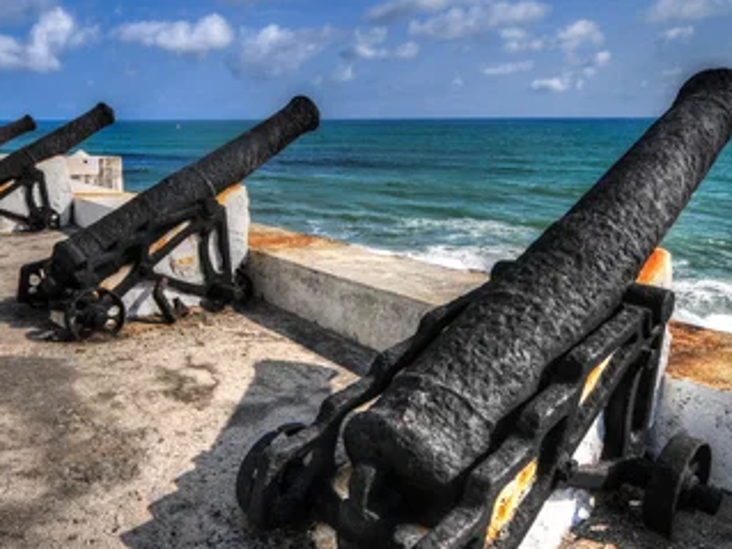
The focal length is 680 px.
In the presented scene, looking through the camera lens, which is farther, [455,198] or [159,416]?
[455,198]

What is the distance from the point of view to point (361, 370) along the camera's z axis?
4982mm

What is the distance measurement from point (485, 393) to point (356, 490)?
1.94ft

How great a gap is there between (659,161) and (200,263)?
4015 millimetres

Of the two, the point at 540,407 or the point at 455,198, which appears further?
the point at 455,198

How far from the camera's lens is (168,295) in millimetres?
6034

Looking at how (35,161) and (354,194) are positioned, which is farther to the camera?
(354,194)

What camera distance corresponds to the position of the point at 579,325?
9.46 feet

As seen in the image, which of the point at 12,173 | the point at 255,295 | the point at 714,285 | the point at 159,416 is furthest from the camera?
the point at 714,285

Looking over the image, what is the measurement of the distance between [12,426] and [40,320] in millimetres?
2265

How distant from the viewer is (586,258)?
3036 millimetres

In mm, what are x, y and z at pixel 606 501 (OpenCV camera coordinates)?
(1115, 1080, 3393)

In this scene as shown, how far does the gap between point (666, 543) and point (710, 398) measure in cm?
79

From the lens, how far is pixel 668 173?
3.40 metres

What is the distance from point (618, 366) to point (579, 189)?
38.4 metres

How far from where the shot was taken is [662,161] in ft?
11.2

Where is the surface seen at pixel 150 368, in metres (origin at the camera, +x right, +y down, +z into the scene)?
(-1.60, 0.70, 4.82)

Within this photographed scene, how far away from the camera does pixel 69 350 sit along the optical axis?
16.9 ft

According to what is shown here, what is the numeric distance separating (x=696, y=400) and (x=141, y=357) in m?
3.64

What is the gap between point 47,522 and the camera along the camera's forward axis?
9.48ft

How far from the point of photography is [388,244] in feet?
73.6

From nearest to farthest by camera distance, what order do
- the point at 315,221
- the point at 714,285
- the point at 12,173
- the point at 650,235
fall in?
the point at 650,235 < the point at 12,173 < the point at 714,285 < the point at 315,221

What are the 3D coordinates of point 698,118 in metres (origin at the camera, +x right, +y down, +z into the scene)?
(1.58, -0.75, 3.61)
